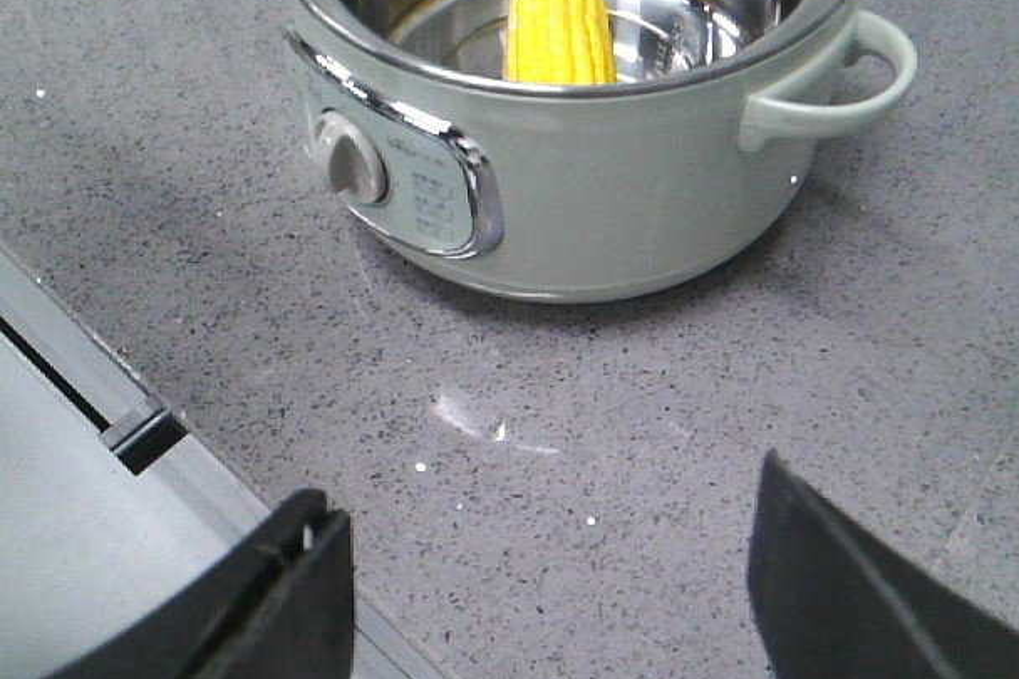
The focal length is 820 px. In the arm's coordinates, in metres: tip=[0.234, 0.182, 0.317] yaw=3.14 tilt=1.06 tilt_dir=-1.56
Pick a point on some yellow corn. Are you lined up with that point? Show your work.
Yellow corn: pixel (557, 22)
Going straight down, the gripper lands: below the image
Gap right in the image ≈ 0.008 m
Gap up in the image ≈ 0.285 m
Image right, in the arm's axes = (cos(yaw), sin(yaw)) = (cos(3.14), sin(3.14)) = (-1.000, 0.002)
Image up, in the arm's axes = (-sin(yaw), cos(yaw)) = (-0.002, -1.000)
Move = gap right · image right + gap up · image up = 0.008 · (-1.000, 0.002) + 0.285 · (-0.002, -1.000) = (-0.009, -0.285) m
New position = tip + move = (0.234, 0.182) + (-0.009, -0.285) = (0.225, -0.103) m
Distance to move = √((-0.009)² + (-0.285)²) = 0.285 m
Lined up (within 0.02 m)? 0.285 ≥ 0.02, so no
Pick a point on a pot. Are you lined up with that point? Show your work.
Pot: pixel (533, 193)
Going straight down, the gripper lands: below the image
Gap right in the image ≈ -0.004 m
Gap up in the image ≈ 0.182 m
Image right, in the arm's axes = (cos(yaw), sin(yaw)) = (cos(3.14), sin(3.14)) = (-1.000, 0.002)
Image up, in the arm's axes = (-sin(yaw), cos(yaw)) = (-0.002, -1.000)
Move = gap right · image right + gap up · image up = -0.004 · (-1.000, 0.002) + 0.182 · (-0.002, -1.000) = (0.004, -0.182) m
New position = tip + move = (0.234, 0.182) + (0.004, -0.182) = (0.238, 0.000) m
Distance to move = √(0.004² + (-0.182)²) = 0.182 m
Lined up (within 0.02 m)? 0.182 ≥ 0.02, so no
